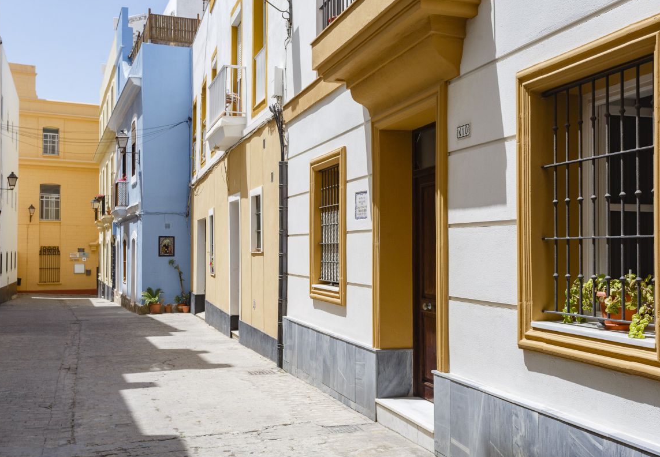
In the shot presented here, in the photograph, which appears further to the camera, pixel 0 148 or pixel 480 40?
pixel 0 148

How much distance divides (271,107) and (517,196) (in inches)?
248

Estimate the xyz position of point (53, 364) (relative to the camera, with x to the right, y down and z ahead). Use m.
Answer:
(-4.12, 2.03, 10.80)

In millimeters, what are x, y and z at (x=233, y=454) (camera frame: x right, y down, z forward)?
(-771, 1807, 5792)

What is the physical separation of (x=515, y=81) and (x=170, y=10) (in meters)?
23.9

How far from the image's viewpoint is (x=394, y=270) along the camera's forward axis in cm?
690

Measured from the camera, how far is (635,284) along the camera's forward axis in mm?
3865

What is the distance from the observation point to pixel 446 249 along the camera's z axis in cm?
559

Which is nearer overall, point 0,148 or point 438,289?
point 438,289

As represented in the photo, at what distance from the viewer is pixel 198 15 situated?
22907 millimetres

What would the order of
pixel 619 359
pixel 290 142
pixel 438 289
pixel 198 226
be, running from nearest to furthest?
1. pixel 619 359
2. pixel 438 289
3. pixel 290 142
4. pixel 198 226

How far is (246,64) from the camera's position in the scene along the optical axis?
491 inches

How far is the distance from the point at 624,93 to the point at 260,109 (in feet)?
26.5

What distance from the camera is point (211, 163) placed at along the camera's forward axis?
1662 centimetres

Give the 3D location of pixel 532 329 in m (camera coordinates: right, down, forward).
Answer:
(1.26, 0.63, 4.50)

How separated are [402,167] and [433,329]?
1.56 m

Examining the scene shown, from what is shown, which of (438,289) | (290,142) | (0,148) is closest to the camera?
(438,289)

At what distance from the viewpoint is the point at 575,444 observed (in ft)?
13.1

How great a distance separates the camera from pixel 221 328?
1509 centimetres

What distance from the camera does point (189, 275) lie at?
69.1 feet

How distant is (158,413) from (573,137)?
4944 millimetres

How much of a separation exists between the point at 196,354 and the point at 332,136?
527cm

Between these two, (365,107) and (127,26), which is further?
(127,26)
